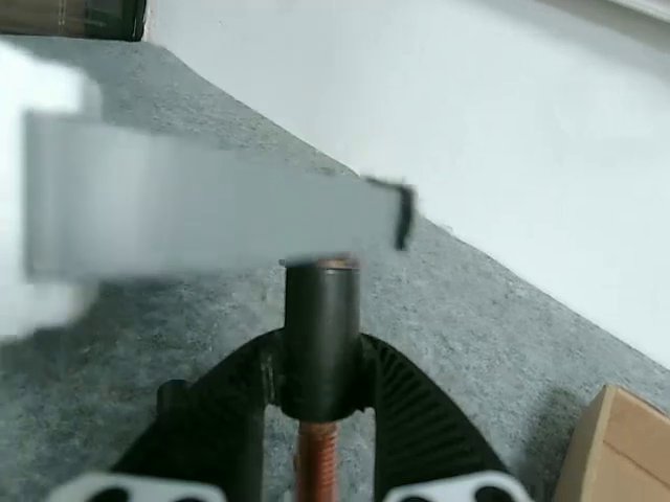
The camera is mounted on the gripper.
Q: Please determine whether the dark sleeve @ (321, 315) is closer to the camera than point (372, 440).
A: Yep
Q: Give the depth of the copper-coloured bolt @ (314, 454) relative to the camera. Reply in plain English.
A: From where the picture was taken, the copper-coloured bolt @ (314, 454) is about 11.7 centimeters away.
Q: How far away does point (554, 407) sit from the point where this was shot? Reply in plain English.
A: Point (554, 407) appears at a camera distance of 32.6 centimeters.
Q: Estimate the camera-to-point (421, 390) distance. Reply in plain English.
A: The estimated depth of point (421, 390) from the camera is 10.2 centimeters.
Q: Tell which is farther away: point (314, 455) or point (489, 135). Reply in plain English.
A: From the camera's viewpoint, the farther of point (314, 455) and point (489, 135) is point (489, 135).
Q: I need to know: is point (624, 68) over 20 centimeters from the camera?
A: Yep
